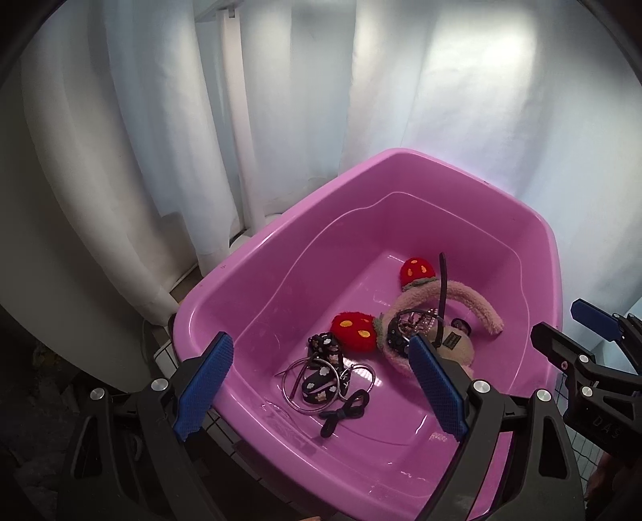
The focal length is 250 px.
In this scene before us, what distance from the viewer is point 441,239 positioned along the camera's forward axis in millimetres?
326

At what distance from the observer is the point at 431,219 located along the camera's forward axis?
0.32 meters

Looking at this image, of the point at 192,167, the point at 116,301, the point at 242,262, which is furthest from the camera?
the point at 116,301

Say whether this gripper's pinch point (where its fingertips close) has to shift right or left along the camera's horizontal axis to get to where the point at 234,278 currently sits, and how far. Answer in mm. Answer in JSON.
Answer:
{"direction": "left", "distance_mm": 61}

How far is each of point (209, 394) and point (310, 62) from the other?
1.388 ft

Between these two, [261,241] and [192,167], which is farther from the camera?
[192,167]

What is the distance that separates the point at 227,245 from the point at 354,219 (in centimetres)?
19.9

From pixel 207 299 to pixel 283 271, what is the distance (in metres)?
0.08

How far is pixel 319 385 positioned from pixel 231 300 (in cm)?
16.6

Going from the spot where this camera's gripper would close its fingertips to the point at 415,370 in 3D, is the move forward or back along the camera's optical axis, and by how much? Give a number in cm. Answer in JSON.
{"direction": "back", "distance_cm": 3.2}

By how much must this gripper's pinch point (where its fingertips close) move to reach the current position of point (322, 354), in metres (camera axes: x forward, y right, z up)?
(0.157, 0.002, -0.069)

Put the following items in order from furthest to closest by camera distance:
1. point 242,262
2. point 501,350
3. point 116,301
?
point 116,301
point 501,350
point 242,262

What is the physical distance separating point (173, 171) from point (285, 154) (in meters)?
0.18

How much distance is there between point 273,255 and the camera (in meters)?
0.19

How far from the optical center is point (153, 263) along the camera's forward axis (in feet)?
1.07

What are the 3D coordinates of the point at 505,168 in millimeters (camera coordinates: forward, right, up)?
(225, 232, 127)

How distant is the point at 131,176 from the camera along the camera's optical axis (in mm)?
244

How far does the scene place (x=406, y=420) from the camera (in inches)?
9.63

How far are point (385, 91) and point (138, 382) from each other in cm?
69.9

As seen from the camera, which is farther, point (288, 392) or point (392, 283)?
point (392, 283)

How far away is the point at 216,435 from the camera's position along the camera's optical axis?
0.24 metres

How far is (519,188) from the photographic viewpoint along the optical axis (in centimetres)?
22.9

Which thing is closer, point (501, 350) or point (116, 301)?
point (501, 350)

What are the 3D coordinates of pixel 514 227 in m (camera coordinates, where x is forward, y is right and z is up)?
(0.240, 0.249, 0.054)

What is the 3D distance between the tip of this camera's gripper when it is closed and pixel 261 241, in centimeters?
8.7

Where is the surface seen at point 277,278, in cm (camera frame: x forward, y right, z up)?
(21.0, -3.7, -0.8)

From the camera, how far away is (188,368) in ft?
0.26
